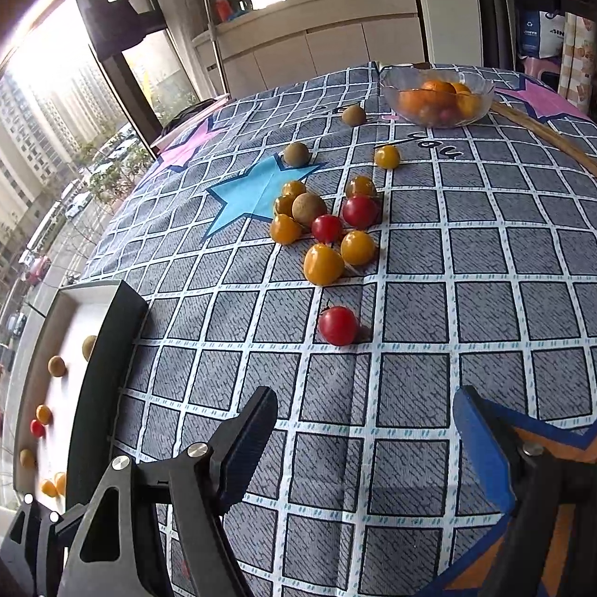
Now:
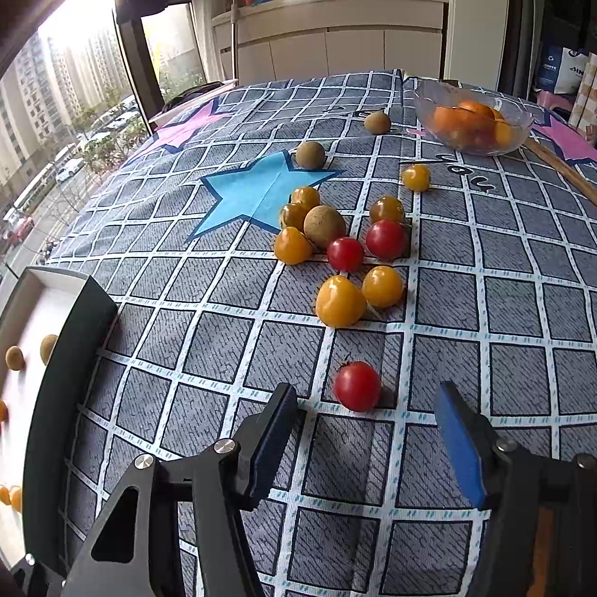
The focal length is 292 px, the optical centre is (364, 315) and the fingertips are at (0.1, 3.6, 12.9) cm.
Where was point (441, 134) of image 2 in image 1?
[409, 115]
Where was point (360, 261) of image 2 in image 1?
[339, 232]
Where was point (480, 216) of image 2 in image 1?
[447, 180]
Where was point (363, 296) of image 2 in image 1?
[341, 258]
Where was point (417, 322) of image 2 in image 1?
[389, 272]
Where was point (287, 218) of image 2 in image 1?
[278, 208]
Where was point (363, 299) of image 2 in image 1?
[341, 260]
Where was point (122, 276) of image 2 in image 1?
[149, 279]
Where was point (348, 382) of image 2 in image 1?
[329, 322]
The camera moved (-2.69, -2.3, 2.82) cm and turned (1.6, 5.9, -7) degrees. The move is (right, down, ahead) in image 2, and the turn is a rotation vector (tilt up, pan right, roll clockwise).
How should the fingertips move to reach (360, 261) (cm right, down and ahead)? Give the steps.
Same point in image 1: (339, 232)
Lens distortion: small
With the camera's turn undone = (339, 232) rotated by (-1.6, -5.9, 7) degrees = (319, 235)
Parallax in x = 319 - 360 = -41 px
Pixels from centre = 319 - 364 = -45 px
Depth = (focal length * move right - pixels from centre * move ahead) / parallax = (292 * (-2.69) - (-45) * 2.82) / (-41) = (-785.48 - (-126.9)) / (-41) = -658.58 / (-41) = 16.1 cm
Right of the camera = (x - centre x) * depth / focal length = (360 - 364) * 16.1 / 292 = -0.2 cm
Down from the camera = (y - centre y) * depth / focal length = (261 - 315) * 16.1 / 292 = -3.0 cm
From the fingertips = (right, down, depth) - fingertips = (-0.2, -3.0, 16.1) - (0.1, 3.6, 12.9) = (-0.3, -6.6, 3.2) cm
Would closing now pinch that exact spot? no
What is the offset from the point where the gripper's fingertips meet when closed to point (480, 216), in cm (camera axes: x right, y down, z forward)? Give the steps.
Same point in image 1: (447, 180)
Lens distortion: large, but it has little effect on this depth
With the camera's turn undone = (447, 180) rotated by (-1.6, -5.9, 7) degrees = (429, 202)
Parallax in x = 429 - 480 = -51 px
Pixels from centre = 429 - 364 = 65 px
Depth = (focal length * move right - pixels from centre * move ahead) / parallax = (292 * (-2.69) - 65 * 2.82) / (-51) = (-785.48 - 183.3) / (-51) = -968.78 / (-51) = 19.0 cm
Right of the camera ≈ 8.4 cm
Down from the camera ≈ -7.1 cm
From the fingertips = (right, down, depth) - fingertips = (8.4, -7.1, 19.0) - (0.1, 3.6, 12.9) = (8.3, -10.7, 6.1) cm
Would closing now pinch that exact spot? no
